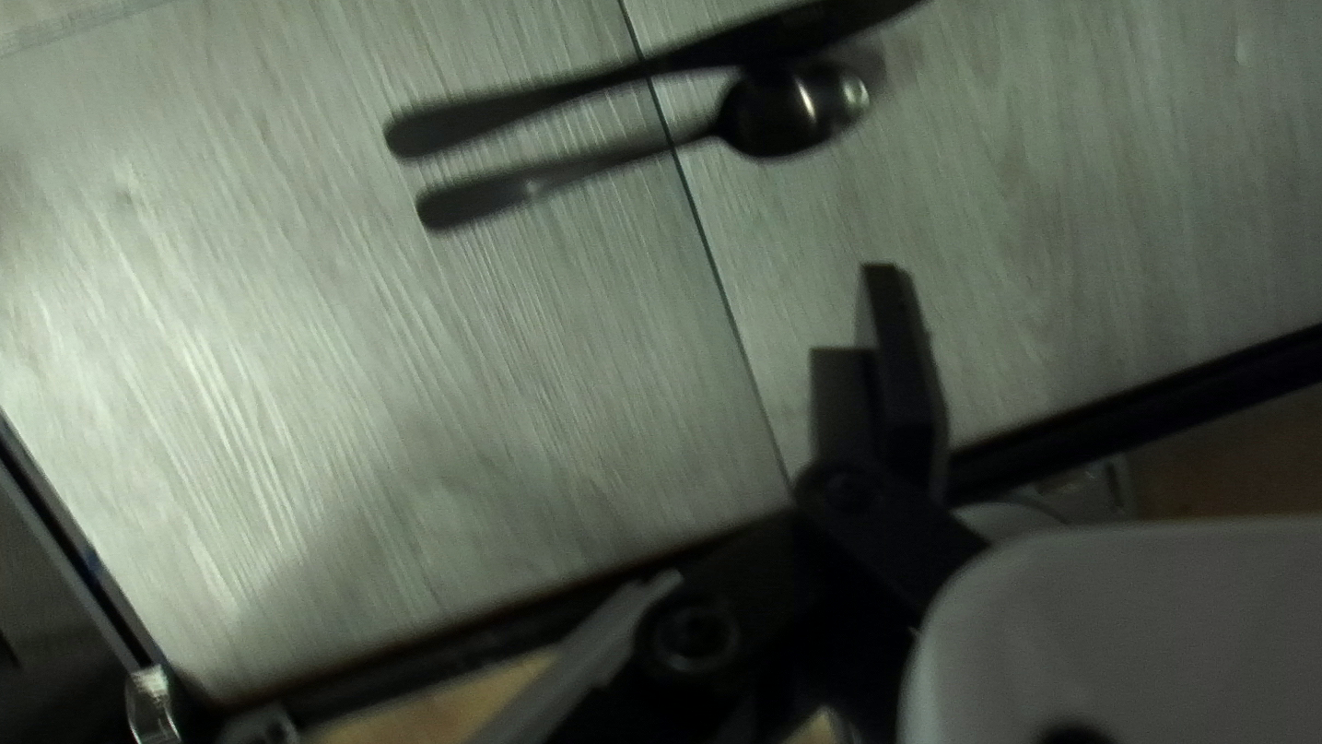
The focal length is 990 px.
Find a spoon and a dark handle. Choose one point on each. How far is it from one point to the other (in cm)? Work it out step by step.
Spoon: pixel (787, 109), depth ≈ 40.1 cm
Dark handle: pixel (442, 126), depth ≈ 40.3 cm
Gap across the image ≈ 14.1 cm
Depth gap = 40.3 - 40.1 = 0.2 cm
Distance = √(gap across the image² + depth gap²) = √(14.1² + 0.2²) = 14.1 cm
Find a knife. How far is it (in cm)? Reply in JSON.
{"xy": [817, 23], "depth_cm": 40.5}
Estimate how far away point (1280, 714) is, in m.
0.068
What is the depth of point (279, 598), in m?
0.476
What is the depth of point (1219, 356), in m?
0.491
